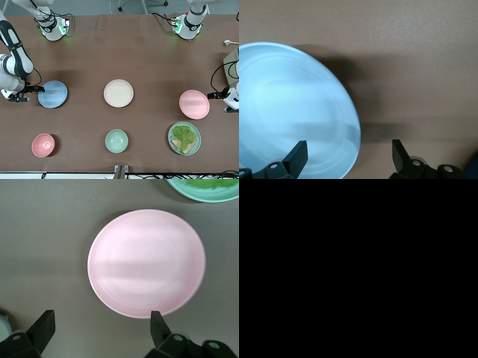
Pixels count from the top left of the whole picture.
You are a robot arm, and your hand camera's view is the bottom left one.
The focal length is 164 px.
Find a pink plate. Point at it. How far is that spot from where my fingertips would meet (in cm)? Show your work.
Where the fingertips would meet: pixel (102, 320), depth ≈ 16.4 cm
Pink plate: pixel (146, 263), depth ≈ 30.4 cm
Forward = object depth − fingertip depth = 30.4 − 16.4 = 14.0 cm
Right of the fingertips ≈ 7.3 cm
Down from the fingertips ≈ -5.4 cm
Straight-line distance = √(forward² + right² + down²) = √(14.0² + 7.3² + (-5.4)²) = 16.7 cm
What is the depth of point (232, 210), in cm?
27.8
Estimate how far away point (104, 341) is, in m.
0.361
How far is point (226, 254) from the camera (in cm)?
30.2
